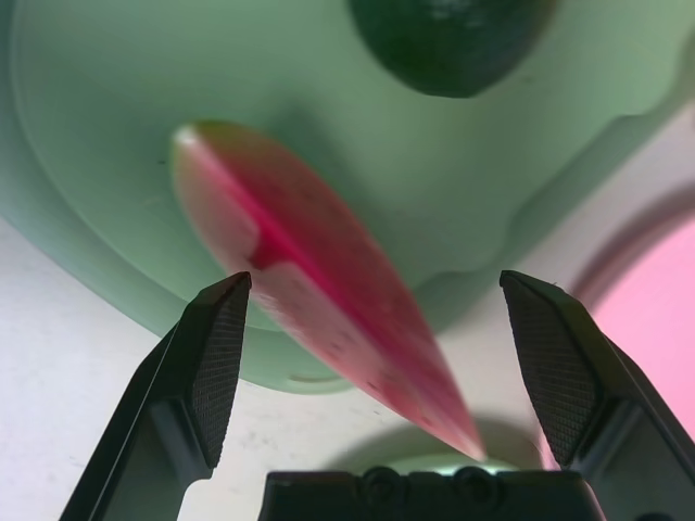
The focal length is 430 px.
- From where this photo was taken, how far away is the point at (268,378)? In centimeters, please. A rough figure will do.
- 19 cm.
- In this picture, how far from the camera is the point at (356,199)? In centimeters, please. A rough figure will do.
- 17 cm.
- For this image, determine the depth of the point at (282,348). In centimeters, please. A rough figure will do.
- 19 cm.
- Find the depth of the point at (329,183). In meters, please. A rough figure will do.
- 0.17 m.
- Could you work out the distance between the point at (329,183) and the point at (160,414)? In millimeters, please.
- 111 mm.
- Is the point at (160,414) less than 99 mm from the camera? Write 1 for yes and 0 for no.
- 1
